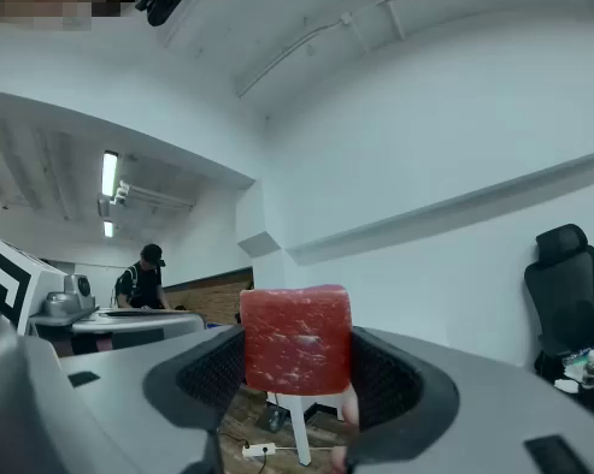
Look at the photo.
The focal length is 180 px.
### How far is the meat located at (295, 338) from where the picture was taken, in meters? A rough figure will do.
approx. 0.10 m

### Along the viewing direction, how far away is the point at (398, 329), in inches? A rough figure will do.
approx. 40 in

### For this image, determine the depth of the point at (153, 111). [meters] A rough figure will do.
approx. 0.95 m

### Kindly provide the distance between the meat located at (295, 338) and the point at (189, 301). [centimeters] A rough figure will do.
approx. 375 cm

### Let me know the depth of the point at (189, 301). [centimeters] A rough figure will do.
approx. 305 cm

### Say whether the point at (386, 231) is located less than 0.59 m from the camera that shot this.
no

